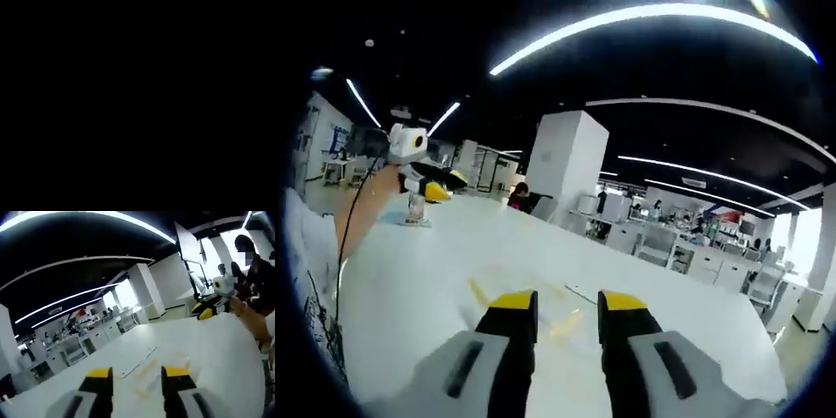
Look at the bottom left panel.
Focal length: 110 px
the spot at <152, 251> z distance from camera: 156.8 inches
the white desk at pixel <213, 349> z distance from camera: 13.9 inches
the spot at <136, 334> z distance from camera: 39.4 inches
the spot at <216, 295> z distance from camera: 11.6 inches
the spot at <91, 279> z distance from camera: 158.1 inches
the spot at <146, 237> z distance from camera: 111.2 inches
